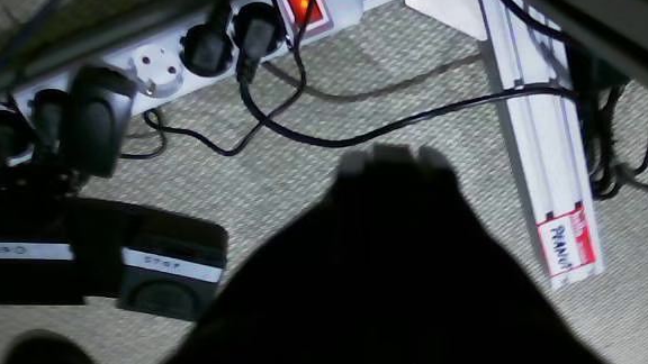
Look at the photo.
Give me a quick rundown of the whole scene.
The camera looks at a grey carpeted floor with a white multi-socket strip along the top left, several black plugs in it and cables running across the carpet. Black boxes with white labels sit at the lower left, and a pale metal-looking bar with a red and white sticker is on the right. A dark, out-of-focus gripper shape fills the bottom centre.

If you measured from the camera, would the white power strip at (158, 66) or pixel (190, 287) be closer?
The white power strip at (158, 66).

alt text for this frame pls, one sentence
Wrist-camera view of a carpeted floor with plugs in a white power strip, loose black cables and a dark gripper in front.

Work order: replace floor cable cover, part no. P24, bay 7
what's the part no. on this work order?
The part number is P24.

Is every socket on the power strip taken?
No, at least one socket is empty.

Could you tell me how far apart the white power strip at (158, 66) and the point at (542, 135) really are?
Around 35.8 centimetres.

